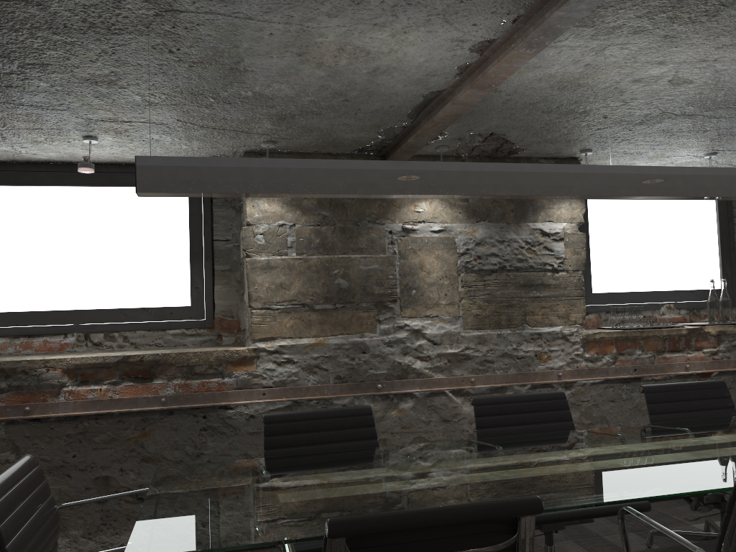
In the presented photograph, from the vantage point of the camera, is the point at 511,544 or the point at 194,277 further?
the point at 194,277

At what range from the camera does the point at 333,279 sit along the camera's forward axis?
3571 millimetres

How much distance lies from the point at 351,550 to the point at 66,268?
2.90 meters

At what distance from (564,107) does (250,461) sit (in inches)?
81.2

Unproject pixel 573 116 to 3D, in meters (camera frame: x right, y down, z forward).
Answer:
(1.00, -0.77, 3.08)

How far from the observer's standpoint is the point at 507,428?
2888mm

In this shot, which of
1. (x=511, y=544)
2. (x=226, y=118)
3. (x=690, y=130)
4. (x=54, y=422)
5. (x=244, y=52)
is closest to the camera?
(x=511, y=544)

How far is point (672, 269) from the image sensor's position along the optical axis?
4543mm

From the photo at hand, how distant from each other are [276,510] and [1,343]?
2491mm

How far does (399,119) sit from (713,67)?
4.33ft

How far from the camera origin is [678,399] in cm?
311

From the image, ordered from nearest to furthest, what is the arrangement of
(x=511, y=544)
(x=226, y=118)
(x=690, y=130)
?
(x=511, y=544)
(x=226, y=118)
(x=690, y=130)

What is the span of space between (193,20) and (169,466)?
1.53m

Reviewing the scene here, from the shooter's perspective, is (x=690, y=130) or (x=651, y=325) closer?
(x=690, y=130)

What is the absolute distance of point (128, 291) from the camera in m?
3.69

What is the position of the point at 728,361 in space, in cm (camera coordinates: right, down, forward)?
(232, 55, 411)

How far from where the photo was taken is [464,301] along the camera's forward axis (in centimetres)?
375

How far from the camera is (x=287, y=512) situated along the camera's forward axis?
5.72ft

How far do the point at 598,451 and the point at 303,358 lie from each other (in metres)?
1.69

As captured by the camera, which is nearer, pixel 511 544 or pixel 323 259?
pixel 511 544

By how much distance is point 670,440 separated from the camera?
2.45 meters

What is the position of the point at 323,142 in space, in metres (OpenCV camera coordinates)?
(-0.24, -0.71, 3.40)

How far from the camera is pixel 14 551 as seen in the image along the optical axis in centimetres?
160
